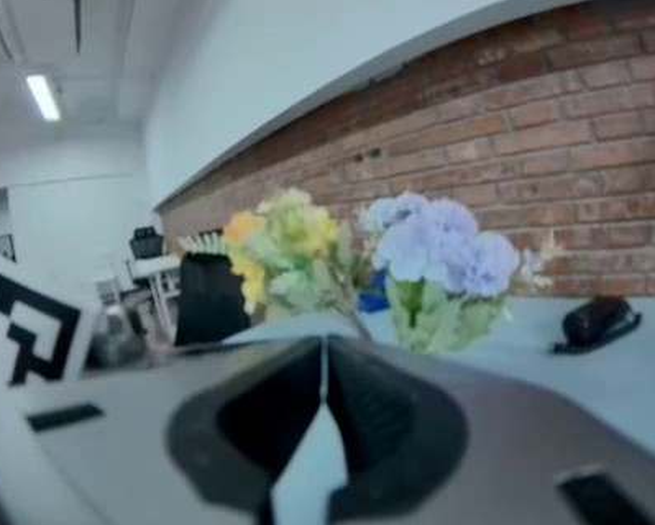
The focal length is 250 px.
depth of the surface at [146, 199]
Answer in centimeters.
349.8
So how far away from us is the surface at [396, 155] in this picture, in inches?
26.7
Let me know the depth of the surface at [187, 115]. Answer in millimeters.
1500
